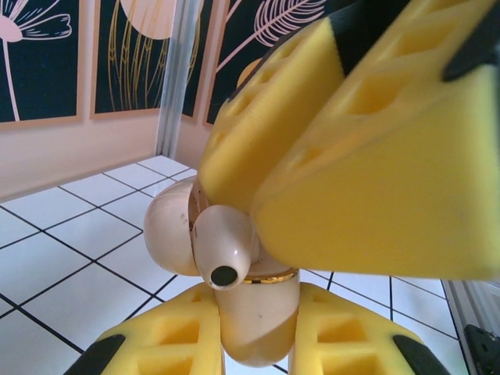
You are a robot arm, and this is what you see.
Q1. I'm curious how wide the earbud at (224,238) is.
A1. Roughly 1.5 cm

